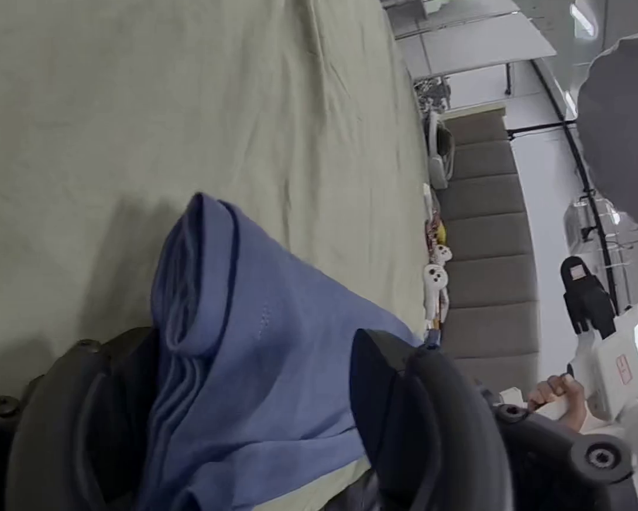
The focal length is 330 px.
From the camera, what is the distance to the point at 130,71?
0.274 ft

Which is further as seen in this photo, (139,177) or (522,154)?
(522,154)

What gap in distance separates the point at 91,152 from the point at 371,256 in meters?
0.29

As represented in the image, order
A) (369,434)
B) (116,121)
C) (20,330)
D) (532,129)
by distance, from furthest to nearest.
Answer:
(532,129), (369,434), (116,121), (20,330)

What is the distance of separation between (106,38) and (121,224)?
60 millimetres

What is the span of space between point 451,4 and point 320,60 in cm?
420.2

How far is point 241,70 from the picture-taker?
14.3 centimetres

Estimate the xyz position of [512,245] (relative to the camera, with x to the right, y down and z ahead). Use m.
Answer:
(0.663, -0.005, 1.036)

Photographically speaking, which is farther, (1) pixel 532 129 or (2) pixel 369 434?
(1) pixel 532 129

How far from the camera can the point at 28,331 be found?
5.9 cm

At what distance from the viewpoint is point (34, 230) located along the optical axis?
61 mm

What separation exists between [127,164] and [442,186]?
1171mm

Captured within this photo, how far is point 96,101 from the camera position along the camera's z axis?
0.07 metres

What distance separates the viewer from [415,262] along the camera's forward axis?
0.65m

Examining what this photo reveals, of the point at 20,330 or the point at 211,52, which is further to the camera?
the point at 211,52

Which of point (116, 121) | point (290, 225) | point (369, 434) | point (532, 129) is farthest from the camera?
point (532, 129)

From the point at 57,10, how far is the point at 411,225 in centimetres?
62.9

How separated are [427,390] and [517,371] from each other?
106.4cm

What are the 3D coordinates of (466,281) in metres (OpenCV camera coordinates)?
(0.494, 0.102, 1.067)

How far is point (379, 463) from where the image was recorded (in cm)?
9.2

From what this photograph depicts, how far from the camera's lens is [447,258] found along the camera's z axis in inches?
41.82

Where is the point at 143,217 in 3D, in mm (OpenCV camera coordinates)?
(-55, -11, 94)

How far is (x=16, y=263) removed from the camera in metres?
0.06
